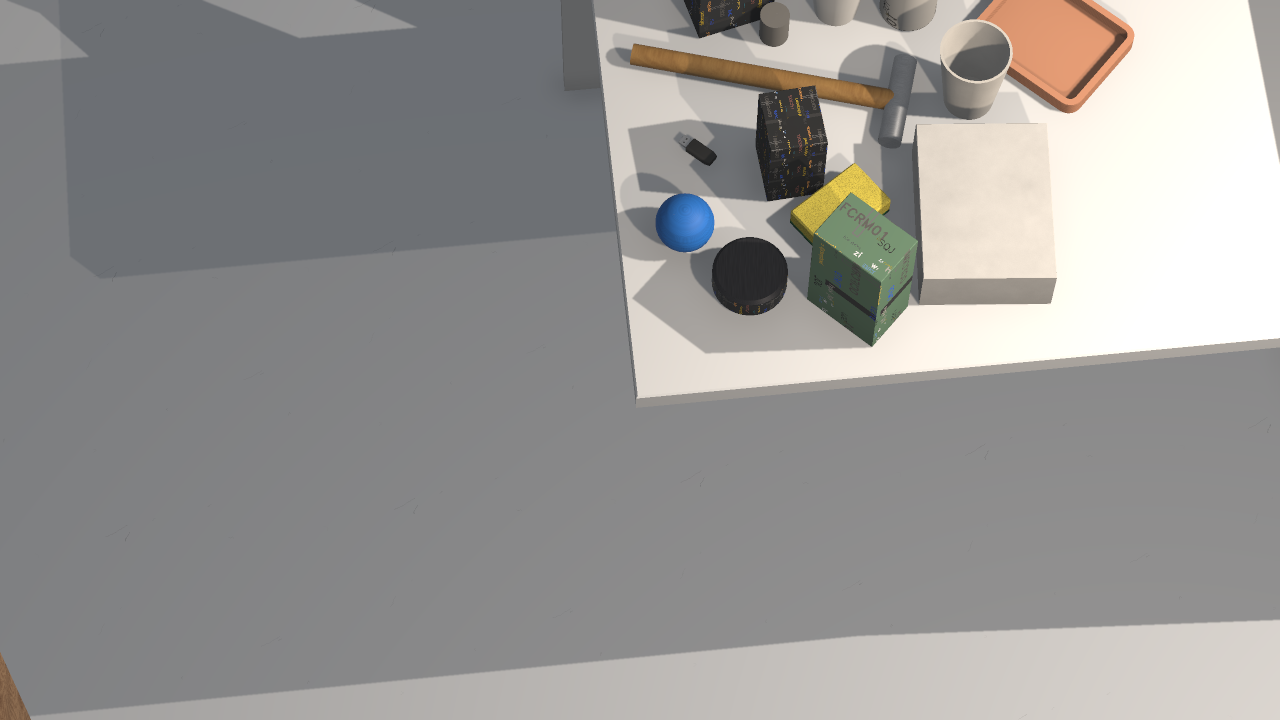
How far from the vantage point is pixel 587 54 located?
5.282m

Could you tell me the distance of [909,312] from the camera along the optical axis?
4.191m

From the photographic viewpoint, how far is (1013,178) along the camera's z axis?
4182mm

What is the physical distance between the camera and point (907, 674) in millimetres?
5011

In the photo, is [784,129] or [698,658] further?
[698,658]

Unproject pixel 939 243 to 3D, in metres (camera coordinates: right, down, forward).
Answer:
(0.333, -0.130, 4.149)

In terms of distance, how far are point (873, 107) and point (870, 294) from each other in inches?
12.34

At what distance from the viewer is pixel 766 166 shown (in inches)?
165.28

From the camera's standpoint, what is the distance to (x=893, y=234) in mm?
4042

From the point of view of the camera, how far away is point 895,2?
4.284 m

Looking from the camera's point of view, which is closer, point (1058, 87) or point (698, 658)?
point (1058, 87)

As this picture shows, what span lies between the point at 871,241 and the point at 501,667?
119.9 cm

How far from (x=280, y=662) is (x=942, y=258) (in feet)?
4.287

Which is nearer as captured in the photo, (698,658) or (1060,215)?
(1060,215)

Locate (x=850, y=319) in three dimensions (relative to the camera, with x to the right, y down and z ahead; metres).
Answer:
(0.234, -0.045, 4.154)

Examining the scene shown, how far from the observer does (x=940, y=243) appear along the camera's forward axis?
4.149m

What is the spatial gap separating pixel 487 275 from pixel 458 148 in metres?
0.206
